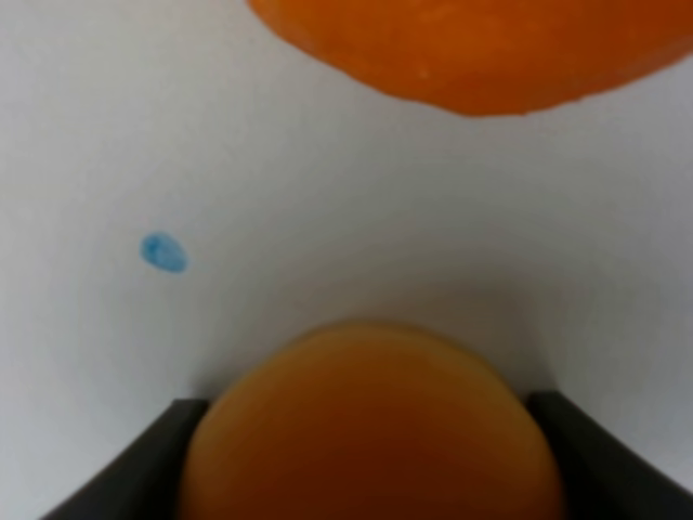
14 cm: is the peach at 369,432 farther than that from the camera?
No.

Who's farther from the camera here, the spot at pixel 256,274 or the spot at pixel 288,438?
spot at pixel 256,274

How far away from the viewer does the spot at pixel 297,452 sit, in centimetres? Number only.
8.9

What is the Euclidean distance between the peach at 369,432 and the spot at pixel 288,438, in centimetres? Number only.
1.1

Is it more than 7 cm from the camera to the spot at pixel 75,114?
Yes.

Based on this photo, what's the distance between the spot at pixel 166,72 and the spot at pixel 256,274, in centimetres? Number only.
3.6

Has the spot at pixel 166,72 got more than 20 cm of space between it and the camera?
No.

